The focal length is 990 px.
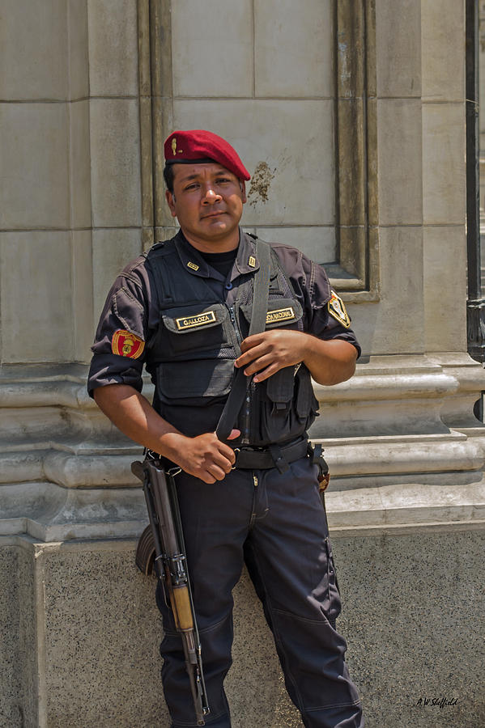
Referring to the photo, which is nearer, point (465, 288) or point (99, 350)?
point (99, 350)

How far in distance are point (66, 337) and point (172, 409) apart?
41.3 inches

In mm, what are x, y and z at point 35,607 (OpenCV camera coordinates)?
(-812, 954, 3889)

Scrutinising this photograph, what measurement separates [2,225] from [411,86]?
187 cm

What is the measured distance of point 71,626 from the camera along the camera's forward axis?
12.7 feet

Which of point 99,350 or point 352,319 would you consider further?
point 352,319

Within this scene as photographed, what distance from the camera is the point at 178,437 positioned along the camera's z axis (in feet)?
10.7

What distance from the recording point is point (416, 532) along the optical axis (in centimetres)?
409

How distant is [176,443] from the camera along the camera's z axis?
3.25 m

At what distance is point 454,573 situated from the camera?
411 cm

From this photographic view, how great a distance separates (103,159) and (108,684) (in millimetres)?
2131

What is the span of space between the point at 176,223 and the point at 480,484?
5.68 ft

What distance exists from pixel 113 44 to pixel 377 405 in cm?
189

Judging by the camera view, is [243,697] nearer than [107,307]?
No

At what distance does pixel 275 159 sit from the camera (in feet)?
14.0

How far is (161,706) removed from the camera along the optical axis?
157 inches

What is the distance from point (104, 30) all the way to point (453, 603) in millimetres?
2772

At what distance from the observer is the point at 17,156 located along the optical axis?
4.25 metres

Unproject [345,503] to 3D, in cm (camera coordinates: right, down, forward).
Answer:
(43, 58, 411)

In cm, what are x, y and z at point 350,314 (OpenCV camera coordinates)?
(47, -22, 433)

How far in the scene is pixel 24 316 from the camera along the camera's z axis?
169 inches
